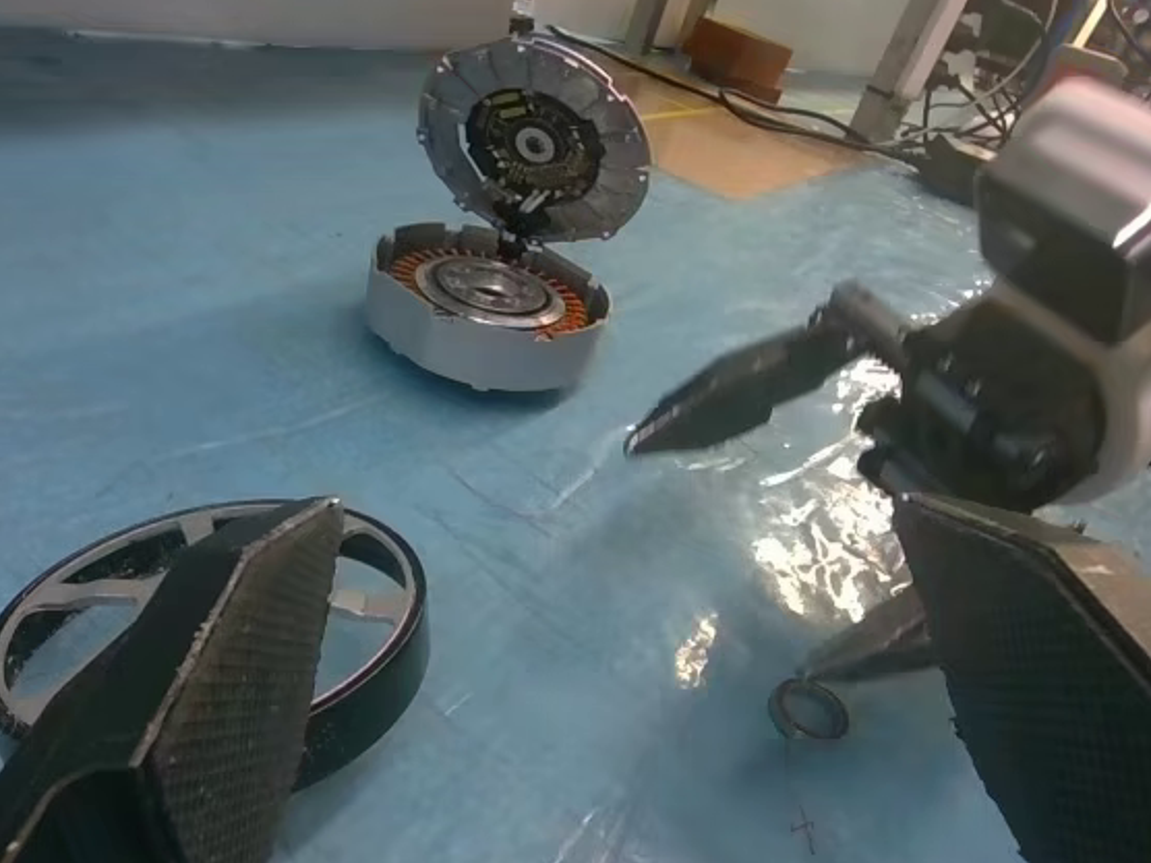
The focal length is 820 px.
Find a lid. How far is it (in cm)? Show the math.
Position in the image: (528, 131)
Edge pixels: (534, 36), (534, 241)
Apparent span = 241 - 36 = 205 px
Actual span ~ 8.0 cm
Depth = focal length * actual span / apparent span = 820 * 8.0 / 205 = 32.0 cm
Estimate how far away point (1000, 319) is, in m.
0.207
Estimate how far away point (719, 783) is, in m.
0.192
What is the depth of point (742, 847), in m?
0.180
